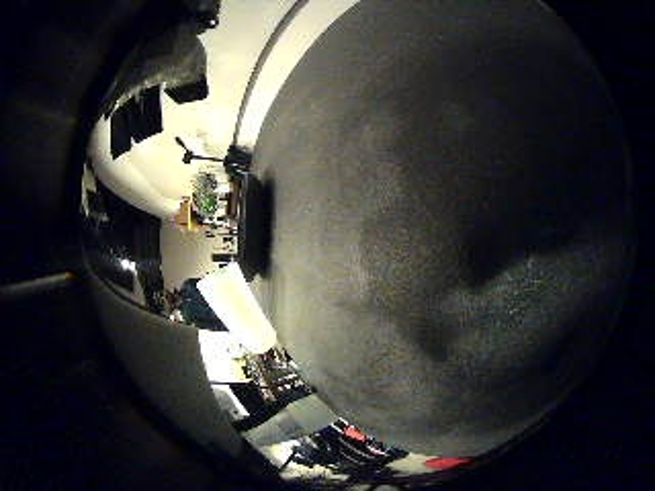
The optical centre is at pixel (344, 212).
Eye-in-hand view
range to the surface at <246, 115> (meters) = 0.666
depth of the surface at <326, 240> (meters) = 0.136
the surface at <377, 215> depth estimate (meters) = 0.099
